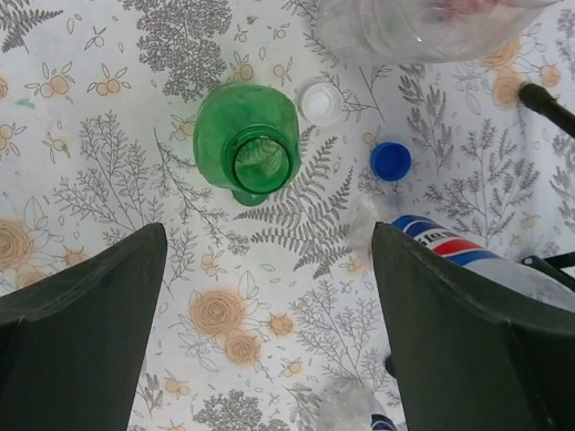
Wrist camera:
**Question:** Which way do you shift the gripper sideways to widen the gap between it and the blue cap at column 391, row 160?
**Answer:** Left.

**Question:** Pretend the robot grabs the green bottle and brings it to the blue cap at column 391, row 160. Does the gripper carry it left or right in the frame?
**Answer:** Right.

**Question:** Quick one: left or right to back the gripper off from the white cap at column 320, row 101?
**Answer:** Left.

